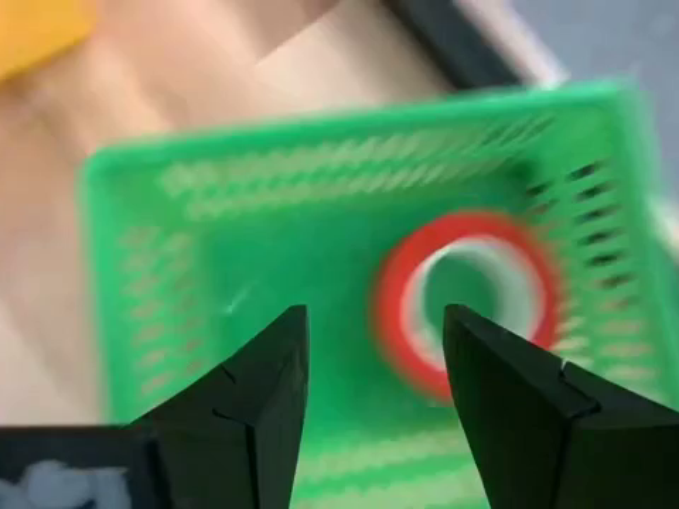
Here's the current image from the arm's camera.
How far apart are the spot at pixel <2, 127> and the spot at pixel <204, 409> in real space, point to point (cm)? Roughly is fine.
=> 17
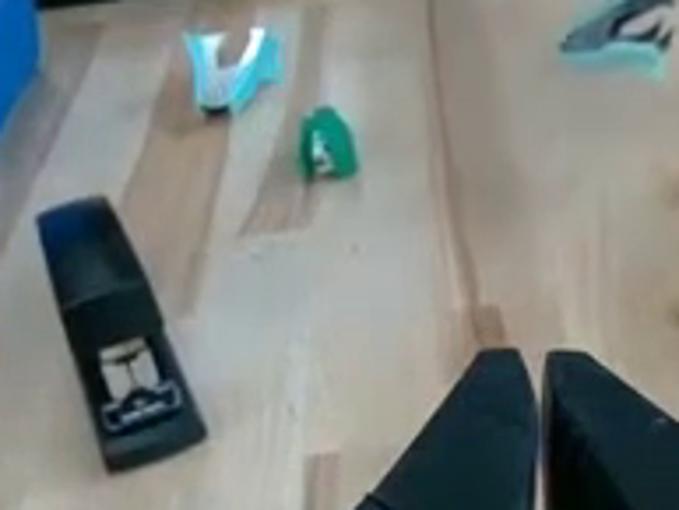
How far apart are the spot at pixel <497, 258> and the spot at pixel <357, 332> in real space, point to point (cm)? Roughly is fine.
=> 6
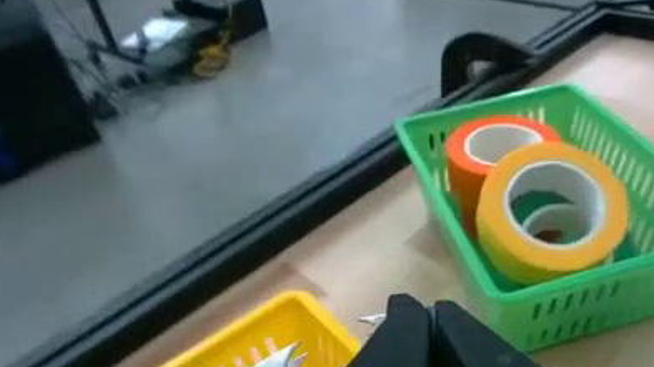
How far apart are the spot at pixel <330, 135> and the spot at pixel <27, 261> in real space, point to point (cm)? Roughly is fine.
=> 106
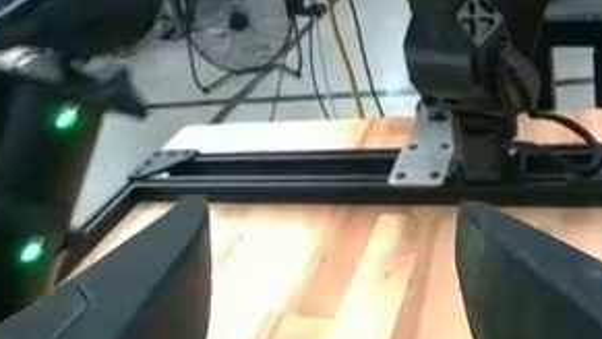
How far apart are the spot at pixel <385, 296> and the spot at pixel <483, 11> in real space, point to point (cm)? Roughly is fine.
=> 23
